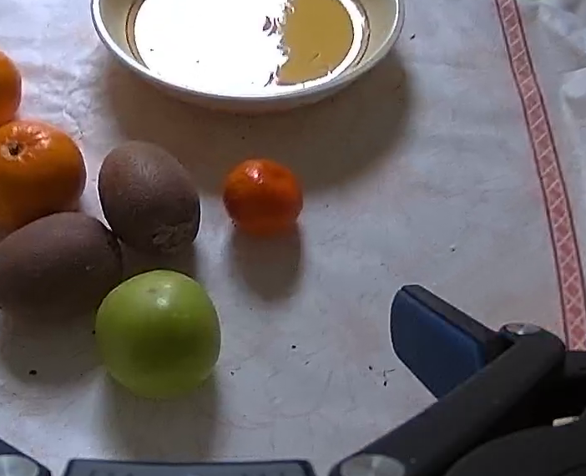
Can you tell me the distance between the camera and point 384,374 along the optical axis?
0.282 m

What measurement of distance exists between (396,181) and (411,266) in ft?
0.174

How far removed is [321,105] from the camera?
365 mm

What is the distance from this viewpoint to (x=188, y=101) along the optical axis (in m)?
0.337

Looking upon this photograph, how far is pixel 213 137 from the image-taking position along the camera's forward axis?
34.7 cm

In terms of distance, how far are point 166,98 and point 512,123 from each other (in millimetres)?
215

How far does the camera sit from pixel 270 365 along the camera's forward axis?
0.280 metres

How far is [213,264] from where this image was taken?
0.999 ft

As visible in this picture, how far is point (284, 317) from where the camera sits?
0.293m

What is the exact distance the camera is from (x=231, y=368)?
278 millimetres

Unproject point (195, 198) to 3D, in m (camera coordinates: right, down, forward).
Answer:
(-0.044, -0.018, 0.283)

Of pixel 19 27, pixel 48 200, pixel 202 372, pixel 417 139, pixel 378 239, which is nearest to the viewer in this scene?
pixel 202 372

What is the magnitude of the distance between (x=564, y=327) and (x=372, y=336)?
0.339ft

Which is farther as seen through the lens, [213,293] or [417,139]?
[417,139]

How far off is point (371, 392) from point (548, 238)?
13.5 cm

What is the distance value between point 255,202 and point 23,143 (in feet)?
0.382

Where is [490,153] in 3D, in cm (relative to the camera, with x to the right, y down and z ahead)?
(11.8, -4.7, 35.6)

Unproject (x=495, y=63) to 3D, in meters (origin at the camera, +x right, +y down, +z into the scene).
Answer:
(0.141, -0.112, 0.397)

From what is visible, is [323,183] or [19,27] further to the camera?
[19,27]

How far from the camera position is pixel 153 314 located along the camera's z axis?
23.9 cm

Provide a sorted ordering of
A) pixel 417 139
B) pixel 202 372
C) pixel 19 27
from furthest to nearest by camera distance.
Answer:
1. pixel 19 27
2. pixel 417 139
3. pixel 202 372

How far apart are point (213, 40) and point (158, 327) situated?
215mm

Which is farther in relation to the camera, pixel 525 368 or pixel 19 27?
pixel 19 27
